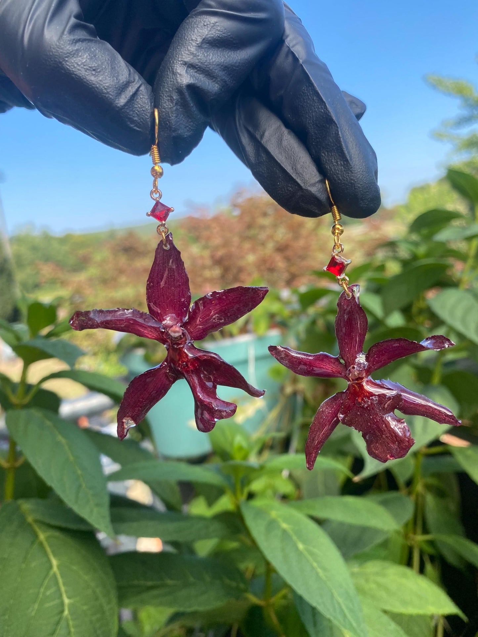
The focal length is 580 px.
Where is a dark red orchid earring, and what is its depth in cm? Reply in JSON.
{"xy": [176, 331], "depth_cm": 14.4}
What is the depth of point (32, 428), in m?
0.185
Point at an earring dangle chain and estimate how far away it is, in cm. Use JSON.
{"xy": [155, 191], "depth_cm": 15.3}
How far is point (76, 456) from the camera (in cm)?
17.9
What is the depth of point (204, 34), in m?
0.159
